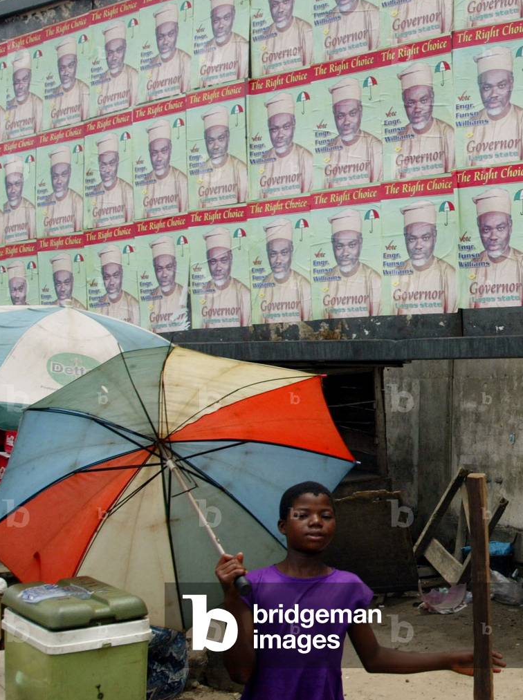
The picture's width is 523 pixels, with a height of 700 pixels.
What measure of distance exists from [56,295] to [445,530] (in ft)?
16.7

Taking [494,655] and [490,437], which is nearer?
[494,655]

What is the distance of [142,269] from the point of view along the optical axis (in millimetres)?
9015

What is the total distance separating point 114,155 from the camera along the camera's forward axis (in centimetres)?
928

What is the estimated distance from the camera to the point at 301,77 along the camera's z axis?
7.72 m

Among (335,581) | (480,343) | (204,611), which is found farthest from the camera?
(480,343)

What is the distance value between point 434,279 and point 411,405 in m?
3.39

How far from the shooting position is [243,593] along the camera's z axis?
2.74 meters

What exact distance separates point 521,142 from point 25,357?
399cm

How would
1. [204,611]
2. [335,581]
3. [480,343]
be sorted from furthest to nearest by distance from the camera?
[480,343], [204,611], [335,581]

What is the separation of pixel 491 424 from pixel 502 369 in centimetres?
60

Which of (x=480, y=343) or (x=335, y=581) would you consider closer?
(x=335, y=581)

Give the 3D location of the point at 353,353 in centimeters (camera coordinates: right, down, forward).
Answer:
(76, 3, 710)

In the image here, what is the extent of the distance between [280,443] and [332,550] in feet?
13.3

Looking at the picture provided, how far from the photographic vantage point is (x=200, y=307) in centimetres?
849

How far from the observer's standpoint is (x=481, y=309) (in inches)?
259

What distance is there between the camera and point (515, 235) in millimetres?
6401

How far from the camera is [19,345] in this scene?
6449 millimetres

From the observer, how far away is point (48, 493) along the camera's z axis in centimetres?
402

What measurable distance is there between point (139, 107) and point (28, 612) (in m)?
6.13

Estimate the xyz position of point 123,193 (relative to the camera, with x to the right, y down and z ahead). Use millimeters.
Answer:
(-1466, -1661, 9209)

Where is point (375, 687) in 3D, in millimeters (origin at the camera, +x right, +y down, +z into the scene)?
(832, 2454, 6304)

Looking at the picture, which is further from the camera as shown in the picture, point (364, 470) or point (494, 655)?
point (364, 470)
